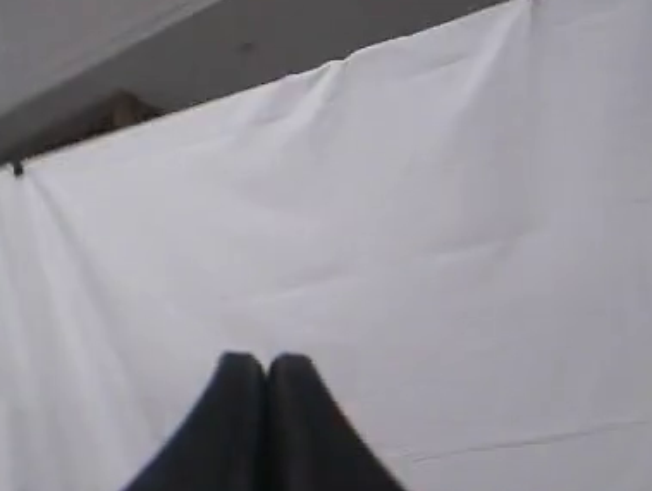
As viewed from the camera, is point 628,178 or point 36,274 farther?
point 36,274

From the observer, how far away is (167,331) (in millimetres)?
1087

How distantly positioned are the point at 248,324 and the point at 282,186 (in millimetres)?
176

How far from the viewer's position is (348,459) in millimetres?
89

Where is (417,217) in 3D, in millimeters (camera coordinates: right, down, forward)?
(105, -32, 997)

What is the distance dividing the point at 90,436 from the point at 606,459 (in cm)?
62.0

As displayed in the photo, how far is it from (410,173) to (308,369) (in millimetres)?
896

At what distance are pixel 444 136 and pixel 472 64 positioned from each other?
0.096 m

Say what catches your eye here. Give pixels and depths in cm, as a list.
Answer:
- white sheet [472, 254]: 98.4 cm

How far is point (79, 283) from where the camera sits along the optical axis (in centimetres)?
114.8

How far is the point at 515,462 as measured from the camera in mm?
977

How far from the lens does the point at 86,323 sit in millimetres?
1130

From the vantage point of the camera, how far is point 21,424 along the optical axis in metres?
1.123

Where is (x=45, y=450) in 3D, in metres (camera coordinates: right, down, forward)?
(-0.370, 0.270, 1.110)

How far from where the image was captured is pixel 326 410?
0.100 metres

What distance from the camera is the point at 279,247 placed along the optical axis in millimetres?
1043
